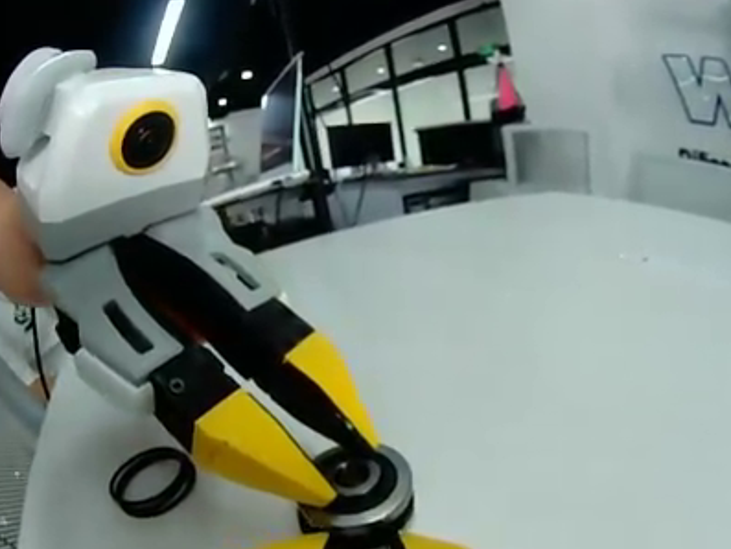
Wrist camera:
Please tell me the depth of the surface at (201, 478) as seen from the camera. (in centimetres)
14.8 centimetres
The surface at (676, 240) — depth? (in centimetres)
45.7 centimetres
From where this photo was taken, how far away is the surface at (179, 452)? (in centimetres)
16.4 centimetres
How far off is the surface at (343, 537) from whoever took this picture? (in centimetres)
10.2 centimetres
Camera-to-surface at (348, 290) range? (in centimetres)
37.7 centimetres
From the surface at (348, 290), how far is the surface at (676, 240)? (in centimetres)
50.4 centimetres
